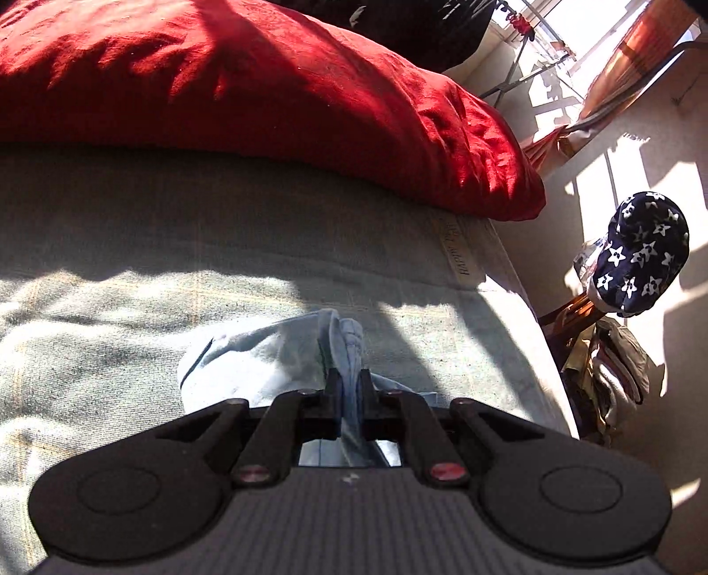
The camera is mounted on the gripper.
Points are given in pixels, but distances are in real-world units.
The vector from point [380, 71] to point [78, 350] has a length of 57 centimetres.
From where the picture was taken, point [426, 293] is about 43 centimetres away.
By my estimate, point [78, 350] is 19 centimetres from the camera.
